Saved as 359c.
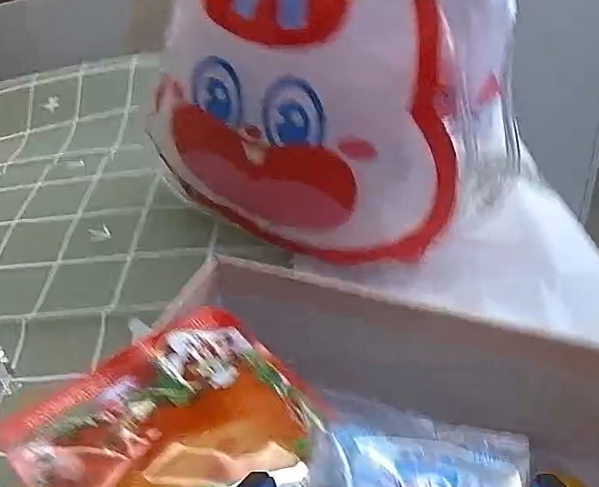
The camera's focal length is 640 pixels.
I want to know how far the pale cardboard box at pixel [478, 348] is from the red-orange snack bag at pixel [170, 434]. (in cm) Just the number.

11.0

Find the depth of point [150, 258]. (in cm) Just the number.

36.8

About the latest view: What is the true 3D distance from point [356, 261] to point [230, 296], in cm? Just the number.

9.5

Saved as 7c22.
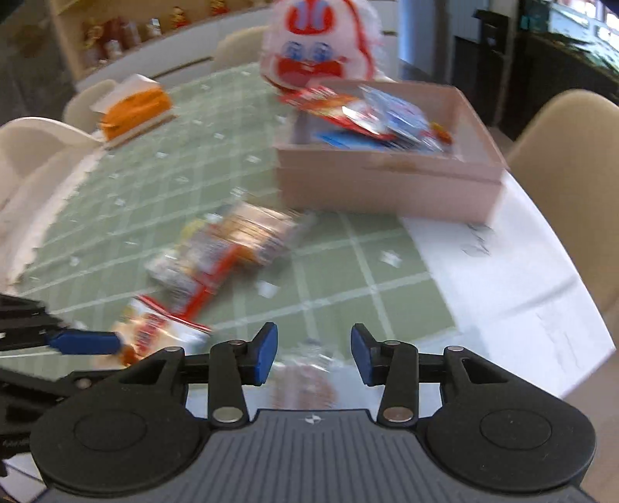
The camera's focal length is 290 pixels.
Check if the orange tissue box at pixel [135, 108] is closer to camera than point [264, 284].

no

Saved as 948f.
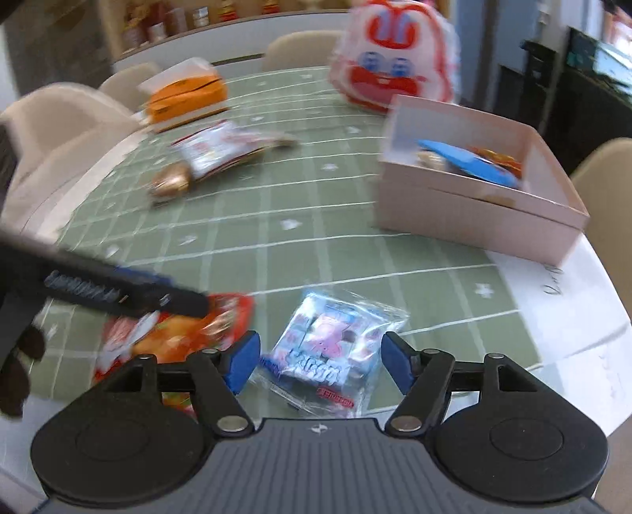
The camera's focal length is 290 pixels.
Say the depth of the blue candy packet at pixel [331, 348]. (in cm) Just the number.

17.0

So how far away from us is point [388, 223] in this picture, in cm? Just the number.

25.4

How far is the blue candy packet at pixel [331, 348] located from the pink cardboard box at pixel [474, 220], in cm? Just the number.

15.8

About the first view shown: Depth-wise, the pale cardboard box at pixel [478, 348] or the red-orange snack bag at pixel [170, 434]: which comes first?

red-orange snack bag

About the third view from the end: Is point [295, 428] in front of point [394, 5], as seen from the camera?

yes

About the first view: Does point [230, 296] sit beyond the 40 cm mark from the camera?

no

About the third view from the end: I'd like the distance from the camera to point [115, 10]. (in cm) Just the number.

124.0

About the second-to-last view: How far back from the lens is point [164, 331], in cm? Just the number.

18.4

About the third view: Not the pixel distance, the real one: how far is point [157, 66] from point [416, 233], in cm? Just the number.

149.4

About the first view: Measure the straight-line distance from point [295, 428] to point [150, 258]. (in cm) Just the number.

21.2

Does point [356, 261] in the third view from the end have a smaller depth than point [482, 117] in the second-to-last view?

yes

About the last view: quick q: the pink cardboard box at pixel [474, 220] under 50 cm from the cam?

yes

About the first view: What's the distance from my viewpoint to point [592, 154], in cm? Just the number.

134.6

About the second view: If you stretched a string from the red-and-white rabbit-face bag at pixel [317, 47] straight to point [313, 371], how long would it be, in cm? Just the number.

44.8

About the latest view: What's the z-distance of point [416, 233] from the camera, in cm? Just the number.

25.2

